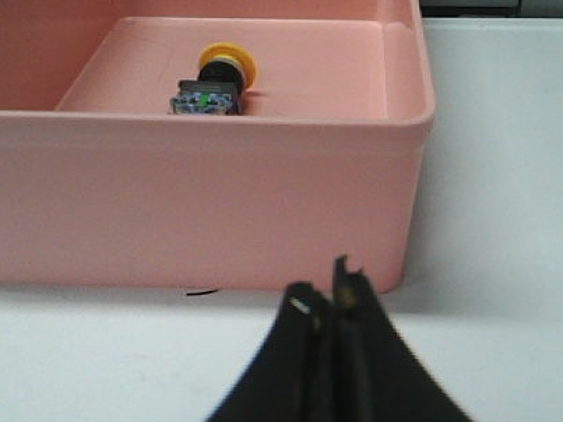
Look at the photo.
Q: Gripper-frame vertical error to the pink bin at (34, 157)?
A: It's 3.2 centimeters down.
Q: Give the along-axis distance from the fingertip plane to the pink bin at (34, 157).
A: I'd say 16.1 centimeters.
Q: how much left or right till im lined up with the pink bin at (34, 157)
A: About 11.8 centimeters left, I think.
